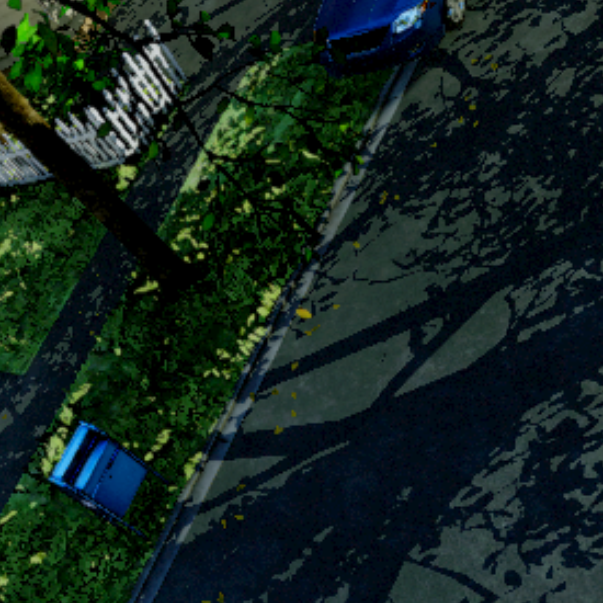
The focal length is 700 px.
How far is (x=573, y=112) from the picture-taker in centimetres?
818

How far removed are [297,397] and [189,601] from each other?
93.2 inches

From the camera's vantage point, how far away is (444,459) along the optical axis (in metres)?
6.14

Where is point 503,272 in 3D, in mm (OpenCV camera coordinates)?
(1832, -186, 7209)

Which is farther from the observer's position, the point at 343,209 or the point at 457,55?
the point at 457,55

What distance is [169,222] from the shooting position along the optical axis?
1061 centimetres

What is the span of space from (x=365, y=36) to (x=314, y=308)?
12.1 feet

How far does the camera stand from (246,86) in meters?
11.9

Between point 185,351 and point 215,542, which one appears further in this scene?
point 185,351

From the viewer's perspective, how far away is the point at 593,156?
25.1 ft

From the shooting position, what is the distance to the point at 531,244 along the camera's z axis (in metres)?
7.29

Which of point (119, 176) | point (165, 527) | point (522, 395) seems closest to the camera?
point (522, 395)

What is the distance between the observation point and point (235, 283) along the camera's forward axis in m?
8.87

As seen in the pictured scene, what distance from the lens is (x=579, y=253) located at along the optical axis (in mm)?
6958

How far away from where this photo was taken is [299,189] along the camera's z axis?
968 centimetres

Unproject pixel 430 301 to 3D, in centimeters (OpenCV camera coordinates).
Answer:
(122, 7, 739)

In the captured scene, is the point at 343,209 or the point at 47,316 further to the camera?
the point at 47,316

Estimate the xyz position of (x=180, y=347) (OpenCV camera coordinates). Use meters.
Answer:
(-1.49, 0.58, 8.59)

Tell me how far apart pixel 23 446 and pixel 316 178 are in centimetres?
524

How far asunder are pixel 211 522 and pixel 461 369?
2785mm

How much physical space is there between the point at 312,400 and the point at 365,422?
697 millimetres

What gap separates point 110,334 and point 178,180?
287 centimetres

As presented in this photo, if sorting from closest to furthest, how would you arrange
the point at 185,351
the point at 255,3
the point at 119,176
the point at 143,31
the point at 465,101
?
the point at 185,351, the point at 465,101, the point at 119,176, the point at 255,3, the point at 143,31
